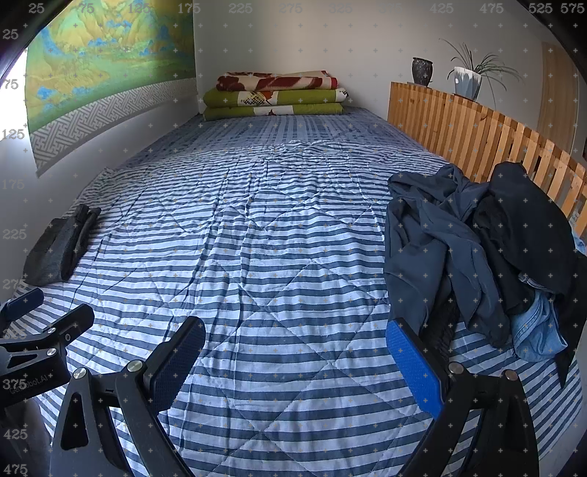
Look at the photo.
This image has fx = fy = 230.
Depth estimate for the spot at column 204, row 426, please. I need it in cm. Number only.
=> 16.7
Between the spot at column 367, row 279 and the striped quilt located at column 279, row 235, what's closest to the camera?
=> spot at column 367, row 279
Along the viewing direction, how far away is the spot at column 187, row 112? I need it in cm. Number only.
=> 141.2
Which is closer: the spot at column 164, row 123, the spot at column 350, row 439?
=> spot at column 350, row 439
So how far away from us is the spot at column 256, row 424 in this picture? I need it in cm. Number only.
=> 17.4
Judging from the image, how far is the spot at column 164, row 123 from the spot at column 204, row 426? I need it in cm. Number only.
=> 163.9
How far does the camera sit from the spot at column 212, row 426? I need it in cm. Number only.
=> 16.8
